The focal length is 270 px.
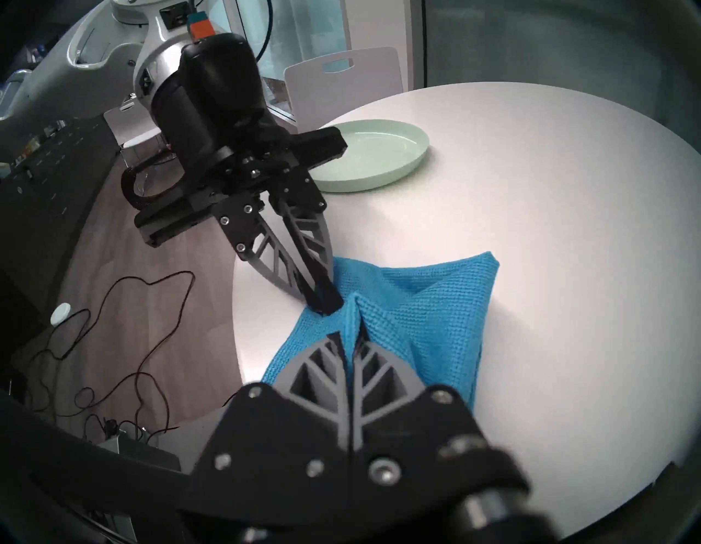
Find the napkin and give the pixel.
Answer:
(440,304)

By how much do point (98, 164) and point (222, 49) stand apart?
4037 millimetres

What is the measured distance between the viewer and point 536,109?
414mm

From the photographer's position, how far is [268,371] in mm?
155

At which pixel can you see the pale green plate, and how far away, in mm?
[379, 160], 332 mm

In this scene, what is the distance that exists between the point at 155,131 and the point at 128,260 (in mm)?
1227

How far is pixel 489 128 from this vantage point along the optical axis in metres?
0.368

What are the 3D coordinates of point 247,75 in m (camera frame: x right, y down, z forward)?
(-0.052, -0.098, 0.126)

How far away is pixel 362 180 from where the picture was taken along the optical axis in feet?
0.896

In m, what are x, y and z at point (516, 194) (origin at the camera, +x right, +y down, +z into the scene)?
(0.169, -0.070, 0.250)

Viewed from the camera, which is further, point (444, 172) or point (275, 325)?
point (444, 172)

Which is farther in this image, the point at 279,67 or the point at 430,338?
the point at 279,67

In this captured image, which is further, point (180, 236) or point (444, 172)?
point (180, 236)

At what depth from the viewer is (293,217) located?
17.3 centimetres

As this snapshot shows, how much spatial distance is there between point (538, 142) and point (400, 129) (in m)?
0.191

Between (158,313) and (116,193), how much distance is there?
2.126 metres

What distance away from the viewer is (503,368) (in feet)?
0.467

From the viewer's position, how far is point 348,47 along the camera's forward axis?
132.0cm

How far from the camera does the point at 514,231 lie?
215mm
